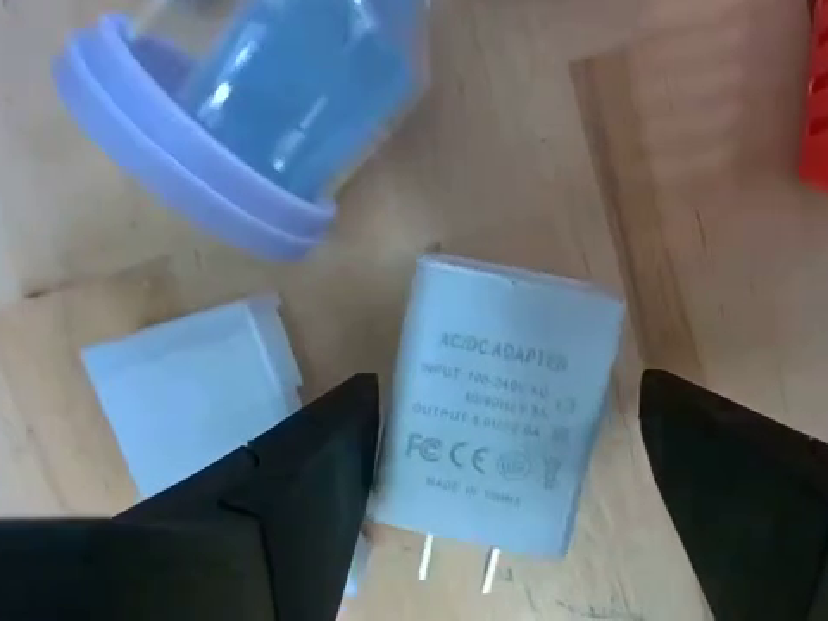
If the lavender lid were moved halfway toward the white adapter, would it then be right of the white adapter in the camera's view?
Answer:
No.
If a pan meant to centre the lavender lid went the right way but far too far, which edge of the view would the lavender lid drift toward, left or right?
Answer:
Right.
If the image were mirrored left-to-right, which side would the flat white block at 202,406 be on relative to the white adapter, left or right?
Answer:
Right.
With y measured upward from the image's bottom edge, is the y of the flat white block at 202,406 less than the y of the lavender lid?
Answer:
Yes.
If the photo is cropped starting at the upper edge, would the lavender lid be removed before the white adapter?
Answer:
Yes.
